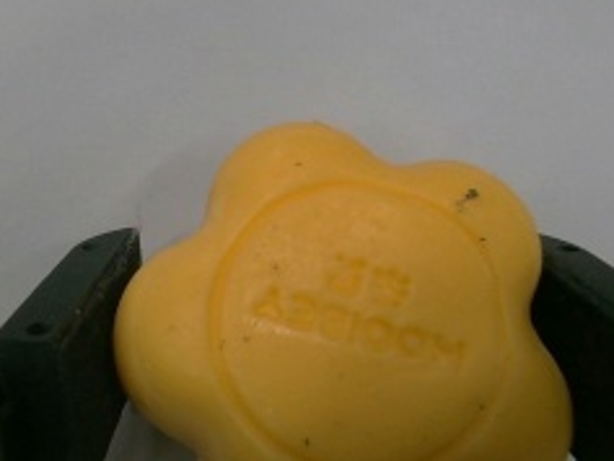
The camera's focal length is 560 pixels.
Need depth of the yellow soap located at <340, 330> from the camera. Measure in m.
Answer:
~0.069 meters
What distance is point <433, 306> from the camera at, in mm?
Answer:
~75 millimeters
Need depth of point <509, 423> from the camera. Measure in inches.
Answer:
~2.8 inches
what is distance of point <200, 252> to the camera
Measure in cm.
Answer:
~6.7 centimeters
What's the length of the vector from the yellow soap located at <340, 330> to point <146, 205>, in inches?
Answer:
~2.3 inches
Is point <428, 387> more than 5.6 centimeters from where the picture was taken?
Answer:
yes
